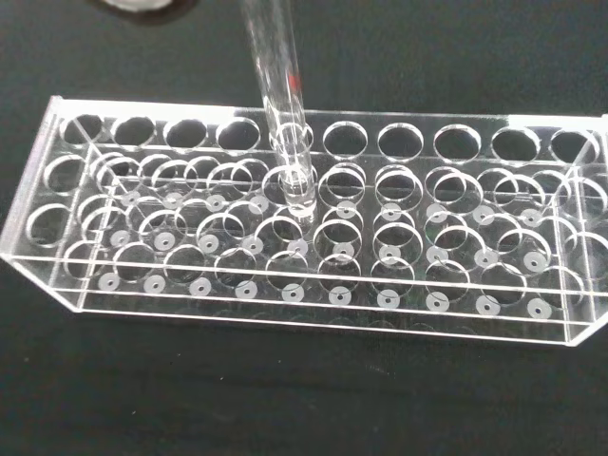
Which is the closer of the two, the tube at (278, 104) or pixel (192, 135)?
tube at (278, 104)
20 centimetres: is pixel (51, 283) farther than that from the camera? Answer yes or no.
yes
Compute the depth of pixel (344, 298) in camera coordinates. Report lengths in centimeters. Digits only.
29.1
distance camera pixel (311, 374)
Report lengths in centimeters. Digits only.
27.8
Depth estimate for pixel (506, 415), please. Report lengths in centimeters. Digits only.
26.5
